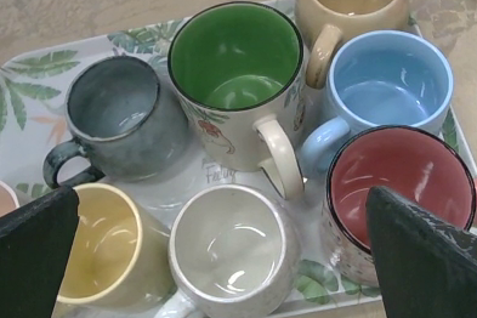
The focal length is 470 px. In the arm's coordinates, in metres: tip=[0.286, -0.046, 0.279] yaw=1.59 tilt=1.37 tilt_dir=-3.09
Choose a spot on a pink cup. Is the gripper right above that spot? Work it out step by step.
Pink cup: at (408, 160)
Going straight down, the gripper lands at: (279, 310)
Gap right in the picture ≈ 0.095 m
Gap up in the picture ≈ 0.083 m
Picture right, in the arm's axes = (cos(yaw), sin(yaw)) = (cos(1.59), sin(1.59)) = (-0.019, 1.000)
Picture up, in the arm's axes = (-sin(yaw), cos(yaw)) = (-1.000, -0.019)
Move = gap right × picture right + gap up × picture up = 0.095 × (-0.019, 1.000) + 0.083 × (-1.000, -0.019) = (-0.085, 0.093) m
Target = tip + move = (0.286, -0.046) + (-0.085, 0.093) = (0.201, 0.047) m
Length of the move = √((-0.085)² + 0.093²) = 0.126 m
Lined up (within 0.02 m)? 0.126 ≥ 0.02, so no
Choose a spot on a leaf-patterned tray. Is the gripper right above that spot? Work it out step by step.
Leaf-patterned tray: at (23, 121)
Going straight down, the gripper lands at: (279, 310)
Gap right in the picture ≈ -0.259 m
Gap up in the picture ≈ 0.195 m
Picture right, in the arm's axes = (cos(yaw), sin(yaw)) = (cos(1.59), sin(1.59)) = (-0.019, 1.000)
Picture up, in the arm's axes = (-sin(yaw), cos(yaw)) = (-1.000, -0.019)
Move = gap right × picture right + gap up × picture up = -0.259 × (-0.019, 1.000) + 0.195 × (-1.000, -0.019) = (-0.190, -0.263) m
Target = tip + move = (0.286, -0.046) + (-0.190, -0.263) = (0.096, -0.309) m
Length of the move = √((-0.190)² + (-0.263)²) = 0.324 m
Lined up (within 0.02 m)? 0.324 ≥ 0.02, so no
